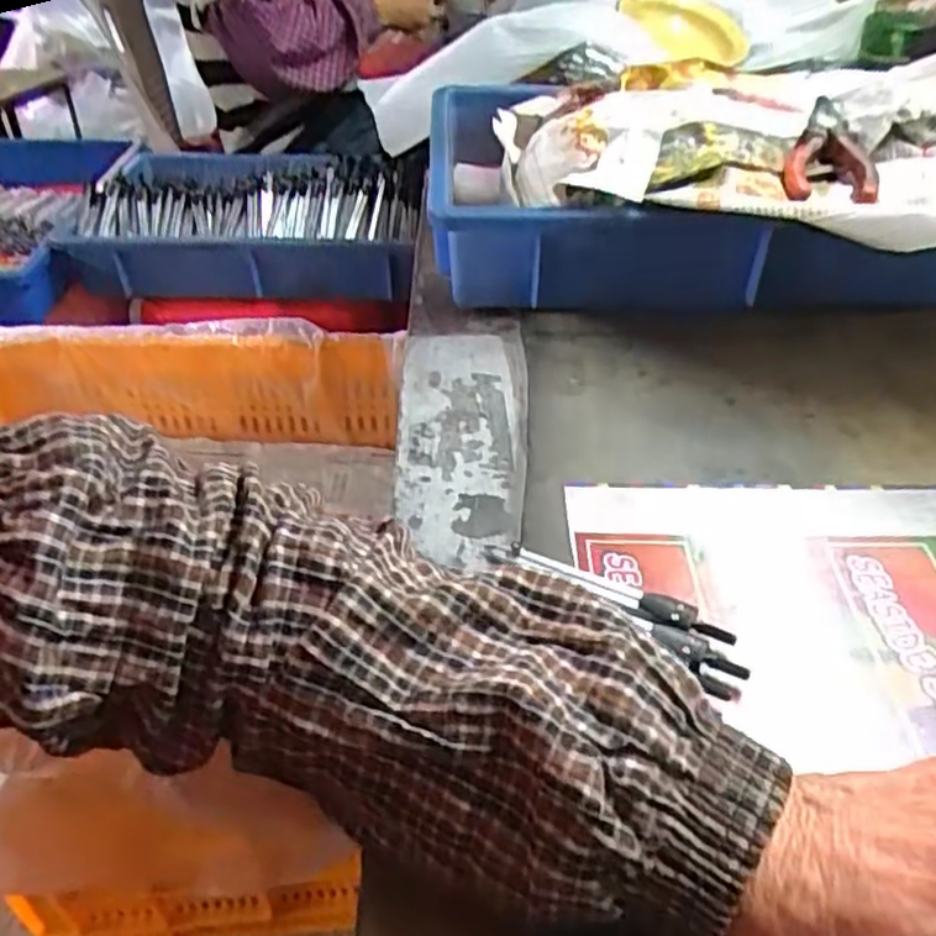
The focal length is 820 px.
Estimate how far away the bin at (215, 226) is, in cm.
95.1
